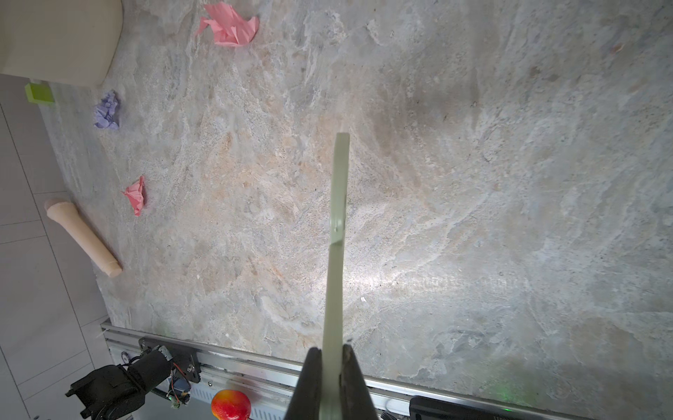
**Next, the distance between pixel (x=484, y=397) and pixel (x=490, y=207). Use metres.**
About 0.19 meters

**Which object has the greater depth, pixel (x=300, y=29) or pixel (x=47, y=183)?**
Pixel (x=47, y=183)

**Find the depth of pixel (x=484, y=397). Use metres.**
About 0.25 meters

**Judging from the image, how far is pixel (x=344, y=33) from pixel (x=57, y=285)? Use metres.**
About 0.85 meters

**Please identify which of pixel (x=421, y=117) and pixel (x=57, y=285) is nearest the camera.**
Pixel (x=421, y=117)

**What depth would a depth sensor at the camera report for pixel (x=490, y=207)? Use metres.**
About 0.21 meters

**How far does the camera sit from pixel (x=344, y=33)? Use metres.**
About 0.23 meters

**Give an estimate of the distance between pixel (x=421, y=117) and pixel (x=47, y=183). Use metres.**
About 0.87 meters

